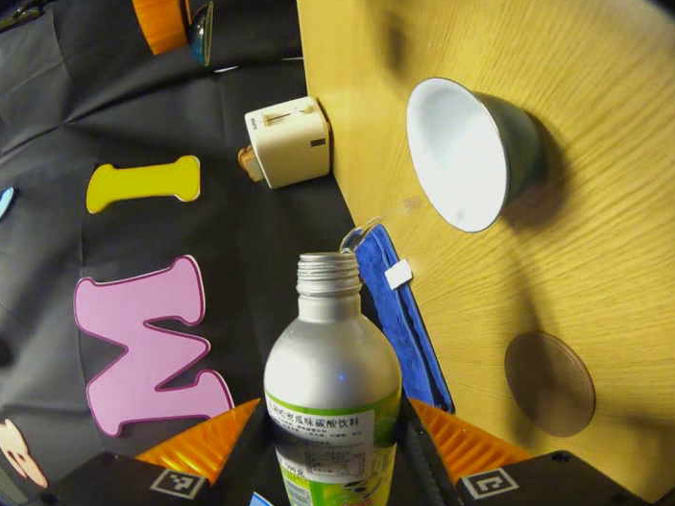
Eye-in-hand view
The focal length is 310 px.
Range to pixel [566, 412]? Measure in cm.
Looks like 11.1 centimeters.

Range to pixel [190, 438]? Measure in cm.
Looks like 8.4 centimeters.

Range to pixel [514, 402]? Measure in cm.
Looks like 16.9 centimeters.

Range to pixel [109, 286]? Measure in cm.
Looks like 43.6 centimeters.

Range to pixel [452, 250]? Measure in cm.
Looks like 22.6 centimeters.

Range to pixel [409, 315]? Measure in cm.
Looks like 34.6 centimeters.

